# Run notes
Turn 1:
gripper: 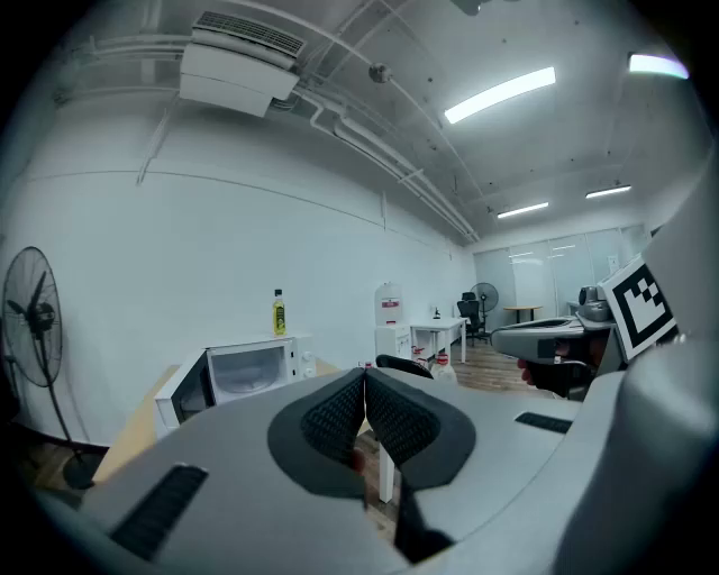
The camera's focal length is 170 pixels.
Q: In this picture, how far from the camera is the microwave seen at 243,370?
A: 0.69 m
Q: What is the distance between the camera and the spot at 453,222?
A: 3.32 m
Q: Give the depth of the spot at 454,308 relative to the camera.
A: 3.69 m
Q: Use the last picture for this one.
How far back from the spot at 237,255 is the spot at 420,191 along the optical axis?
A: 1.22 m
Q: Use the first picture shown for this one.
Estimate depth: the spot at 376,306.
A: 1.93 m
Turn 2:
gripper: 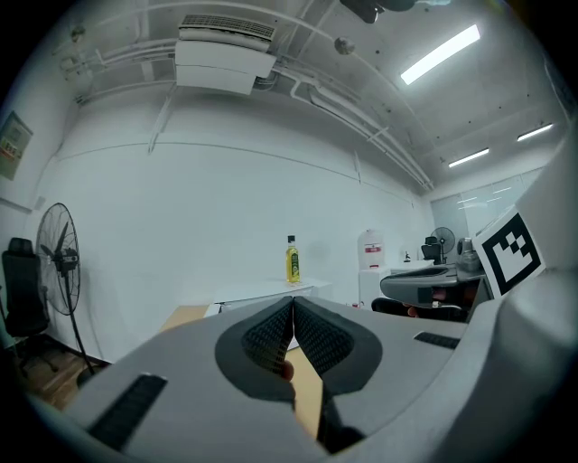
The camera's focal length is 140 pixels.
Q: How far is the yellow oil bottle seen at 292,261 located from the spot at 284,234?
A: 0.66 m
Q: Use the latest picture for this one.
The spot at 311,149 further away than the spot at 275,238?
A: Yes
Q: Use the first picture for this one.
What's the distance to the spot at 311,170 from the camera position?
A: 1.57 m
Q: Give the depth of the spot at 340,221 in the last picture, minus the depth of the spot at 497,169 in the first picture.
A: -1.07 m
